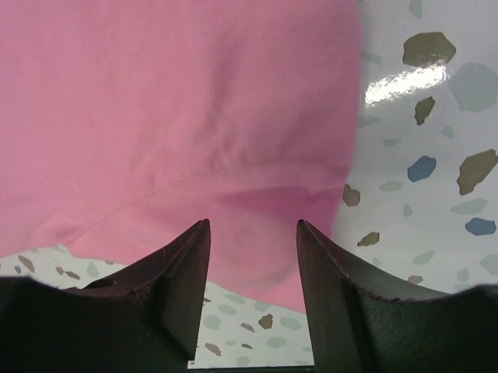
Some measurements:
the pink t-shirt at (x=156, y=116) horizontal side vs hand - Left
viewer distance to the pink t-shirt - 0.17 meters
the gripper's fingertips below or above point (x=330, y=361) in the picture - Above
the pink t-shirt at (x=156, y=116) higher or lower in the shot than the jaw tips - Higher
